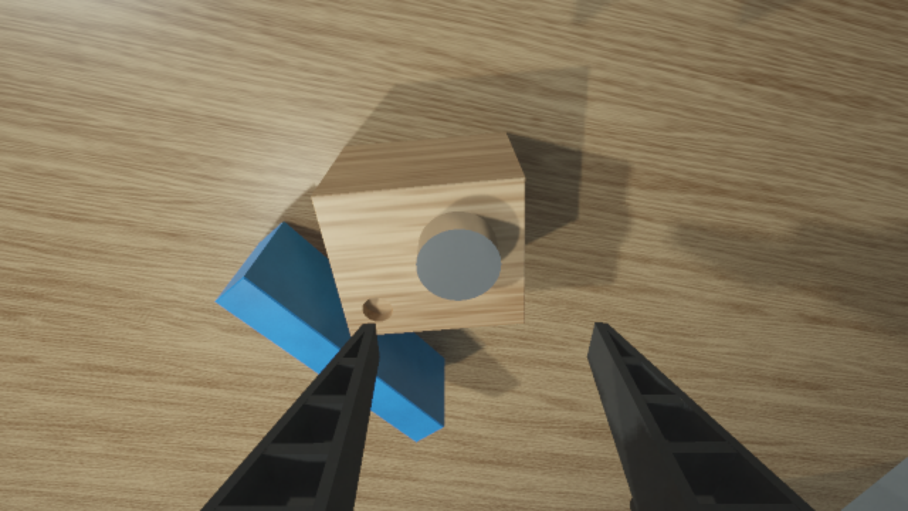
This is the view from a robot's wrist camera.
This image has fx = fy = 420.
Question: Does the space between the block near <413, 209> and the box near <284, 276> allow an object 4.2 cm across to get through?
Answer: No

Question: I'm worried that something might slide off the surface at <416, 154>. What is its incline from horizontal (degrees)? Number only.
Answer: 90

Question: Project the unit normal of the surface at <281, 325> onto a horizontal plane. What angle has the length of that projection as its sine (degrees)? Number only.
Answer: 0

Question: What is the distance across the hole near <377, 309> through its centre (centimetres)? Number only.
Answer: 1.7

